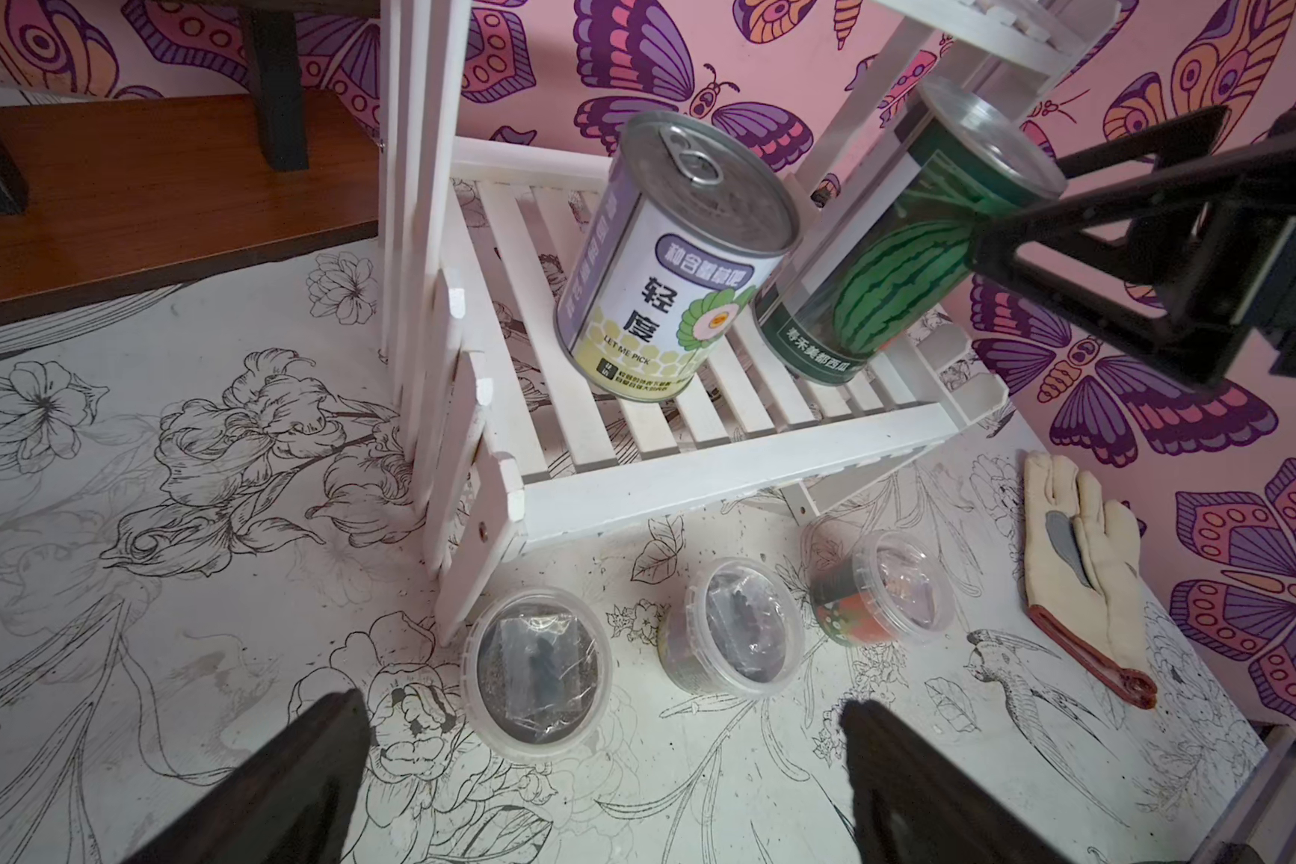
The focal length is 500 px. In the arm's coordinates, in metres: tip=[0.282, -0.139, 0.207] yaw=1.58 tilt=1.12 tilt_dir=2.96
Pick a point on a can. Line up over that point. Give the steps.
Can: pixel (695, 229)
Where the gripper would land: (464, 782)
Error right in the image ≈ 0.025 m
Error up in the image ≈ 0.133 m
Image right, in the arm's axes = (cos(yaw), sin(yaw)) = (cos(1.58), sin(1.58)) = (-0.009, 1.000)
Image up, in the arm's axes = (-sin(yaw), cos(yaw)) = (-1.000, -0.009)
Move = error right × image right + error up × image up = 0.025 × (-0.009, 1.000) + 0.133 × (-1.000, -0.009) = (-0.133, 0.024) m
Goal = tip + move = (0.282, -0.139) + (-0.133, 0.024) = (0.149, -0.115) m
Distance to move = √((-0.133)² + 0.024²) = 0.135 m
Lined up before moving (within 0.02 m)? 0.135 ≥ 0.02, so no
